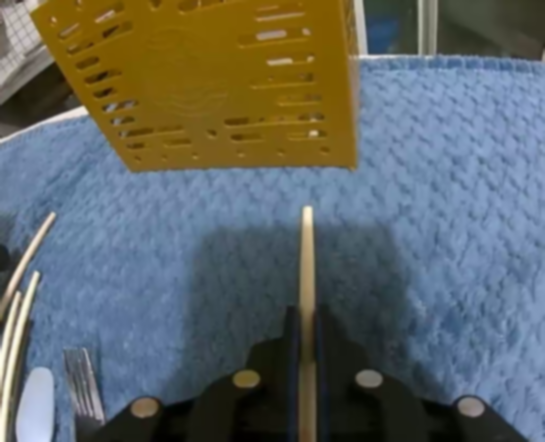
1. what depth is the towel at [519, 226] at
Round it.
roughly 0.12 meters
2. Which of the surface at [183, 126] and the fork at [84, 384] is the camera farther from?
the surface at [183, 126]
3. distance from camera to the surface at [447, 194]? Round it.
roughly 0.14 meters
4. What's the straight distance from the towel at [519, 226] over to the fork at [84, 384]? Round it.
roughly 0.22 meters
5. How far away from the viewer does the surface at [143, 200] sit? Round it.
roughly 0.19 meters
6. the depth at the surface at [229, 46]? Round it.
roughly 0.12 meters
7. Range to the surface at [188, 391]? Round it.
roughly 0.12 meters
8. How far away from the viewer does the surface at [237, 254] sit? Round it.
roughly 0.15 meters
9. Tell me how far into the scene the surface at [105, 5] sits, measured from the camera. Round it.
roughly 0.11 meters
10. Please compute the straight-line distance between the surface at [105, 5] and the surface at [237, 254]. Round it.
roughly 0.13 meters
